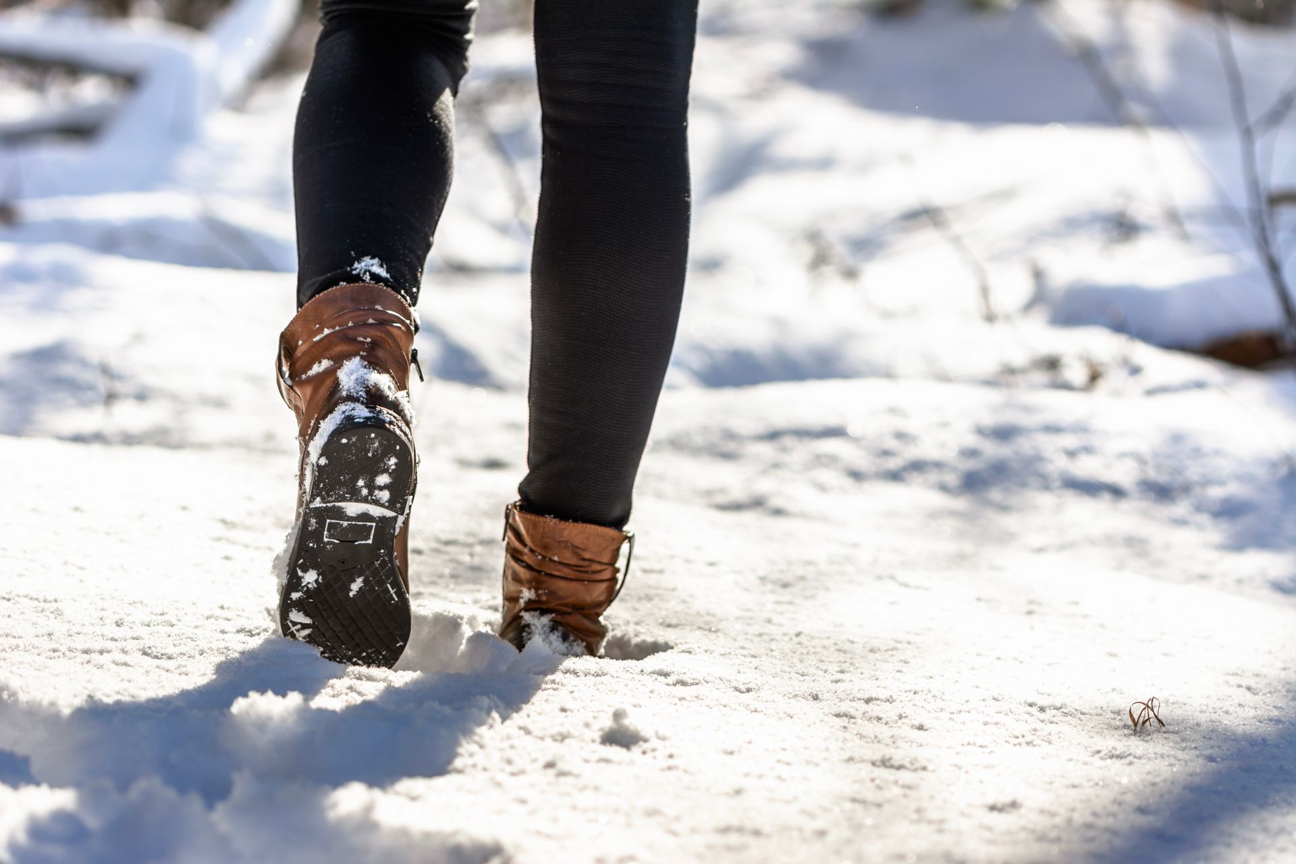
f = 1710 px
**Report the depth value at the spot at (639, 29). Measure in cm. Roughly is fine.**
Approx. 124 cm.

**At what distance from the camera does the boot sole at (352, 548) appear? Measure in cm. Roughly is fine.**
Approx. 120 cm.

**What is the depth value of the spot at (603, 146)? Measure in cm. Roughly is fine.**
Approx. 126 cm.

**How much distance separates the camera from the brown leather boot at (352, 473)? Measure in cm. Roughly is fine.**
Approx. 119 cm.

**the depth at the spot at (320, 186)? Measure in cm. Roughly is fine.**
Approx. 129 cm.

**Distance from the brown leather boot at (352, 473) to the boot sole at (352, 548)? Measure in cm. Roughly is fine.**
Approx. 5 cm.

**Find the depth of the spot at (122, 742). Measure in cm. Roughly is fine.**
Approx. 105 cm.

